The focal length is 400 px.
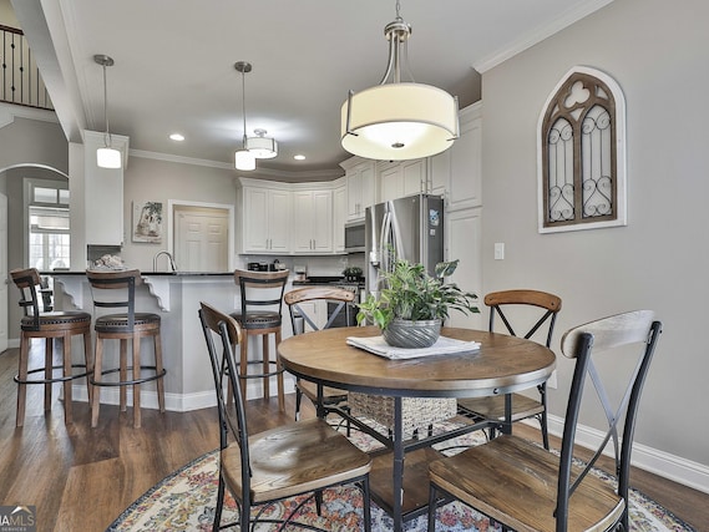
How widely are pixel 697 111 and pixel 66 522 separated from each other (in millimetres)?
3388

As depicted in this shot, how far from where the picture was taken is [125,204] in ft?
16.9

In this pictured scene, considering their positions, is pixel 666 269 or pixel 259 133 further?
pixel 259 133

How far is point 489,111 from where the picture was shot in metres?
3.09

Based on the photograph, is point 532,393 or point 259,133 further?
point 259,133

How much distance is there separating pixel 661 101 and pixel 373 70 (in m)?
1.96

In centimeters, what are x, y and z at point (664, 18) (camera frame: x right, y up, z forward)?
(161, 128, 208)

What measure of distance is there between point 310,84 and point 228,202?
9.50ft

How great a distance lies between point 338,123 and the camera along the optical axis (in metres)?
4.37

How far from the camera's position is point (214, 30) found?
8.80ft

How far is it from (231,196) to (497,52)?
4.15 m

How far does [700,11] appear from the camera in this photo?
1950 millimetres

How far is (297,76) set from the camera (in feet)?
10.9

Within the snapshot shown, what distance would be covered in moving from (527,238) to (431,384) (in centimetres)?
204

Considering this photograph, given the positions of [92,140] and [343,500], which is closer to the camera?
[343,500]

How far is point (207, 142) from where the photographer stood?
4.91m

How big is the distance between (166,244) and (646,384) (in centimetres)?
530

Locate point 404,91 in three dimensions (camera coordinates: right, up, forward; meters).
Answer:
(0.19, 0.68, 1.56)

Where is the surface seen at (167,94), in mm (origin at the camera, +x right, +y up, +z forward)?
(-1691, 1557, 3643)

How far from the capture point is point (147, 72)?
128 inches

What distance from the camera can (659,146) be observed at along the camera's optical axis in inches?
82.2

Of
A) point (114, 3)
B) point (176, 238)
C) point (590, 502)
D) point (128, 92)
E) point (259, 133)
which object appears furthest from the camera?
point (176, 238)

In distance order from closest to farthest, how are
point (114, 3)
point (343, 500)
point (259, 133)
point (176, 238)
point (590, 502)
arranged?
1. point (590, 502)
2. point (343, 500)
3. point (114, 3)
4. point (259, 133)
5. point (176, 238)
